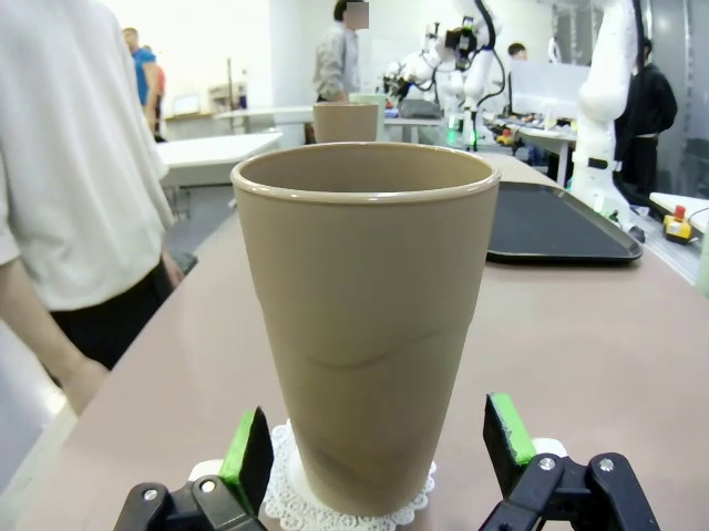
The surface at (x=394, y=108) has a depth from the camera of 2345mm.
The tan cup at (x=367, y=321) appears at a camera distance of 109mm.
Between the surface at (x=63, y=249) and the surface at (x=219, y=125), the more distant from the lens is the surface at (x=219, y=125).
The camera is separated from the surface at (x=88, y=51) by 439mm.
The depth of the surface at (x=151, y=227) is 597mm.
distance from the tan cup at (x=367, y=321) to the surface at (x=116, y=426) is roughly 211mm
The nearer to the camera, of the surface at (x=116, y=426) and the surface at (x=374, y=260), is the surface at (x=374, y=260).
